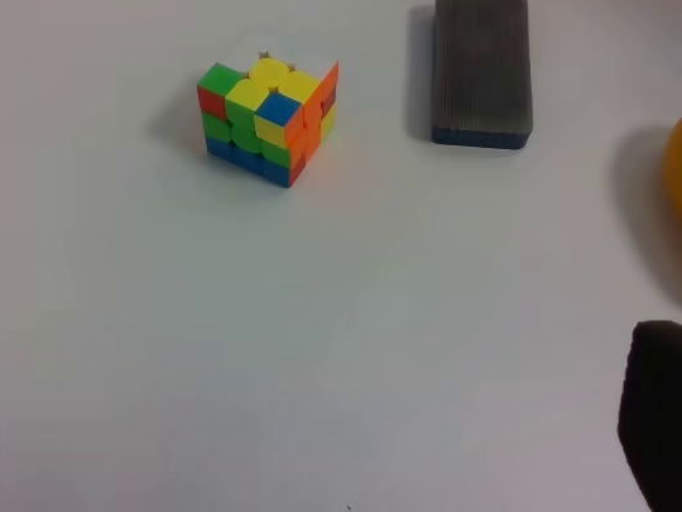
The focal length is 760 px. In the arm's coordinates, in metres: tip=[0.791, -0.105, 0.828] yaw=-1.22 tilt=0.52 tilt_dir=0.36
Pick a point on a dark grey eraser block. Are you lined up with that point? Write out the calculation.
Dark grey eraser block: at (481, 65)
Where the gripper would land: (292, 357)
Offset right in the image: about 0.081 m
Offset up in the image: about 0.116 m
Image right, in the arm's axes = (cos(yaw), sin(yaw)) = (cos(-1.22), sin(-1.22)) = (0.344, -0.939)
Image up, in the arm's axes = (-sin(yaw), cos(yaw)) = (0.939, 0.344)
Move = offset right * image right + offset up * image up = 0.081 * (0.344, -0.939) + 0.116 * (0.939, 0.344) = (0.137, -0.036) m
New position = tip + move = (0.791, -0.105) + (0.137, -0.036) = (0.928, -0.141) m
Length of the move = sqrt(0.137^2 + (-0.036)^2) = 0.142 m
Lined up (within 0.02 m)? 0.142 >= 0.02, so no
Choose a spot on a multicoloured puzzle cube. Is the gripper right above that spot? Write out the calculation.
Multicoloured puzzle cube: at (267, 120)
Where the gripper would land: (292, 357)
Offset right in the image: about -0.008 m
Offset up in the image: about 0.083 m
Image right, in the arm's axes = (cos(yaw), sin(yaw)) = (cos(-1.22), sin(-1.22)) = (0.344, -0.939)
Image up, in the arm's axes = (-sin(yaw), cos(yaw)) = (0.939, 0.344)
Move = offset right * image right + offset up * image up = -0.008 * (0.344, -0.939) + 0.083 * (0.939, 0.344) = (0.075, 0.036) m
New position = tip + move = (0.791, -0.105) + (0.075, 0.036) = (0.866, -0.069) m
Length of the move = sqrt(0.075^2 + 0.036^2) = 0.083 m
Lined up (within 0.02 m)? 0.083 >= 0.02, so no
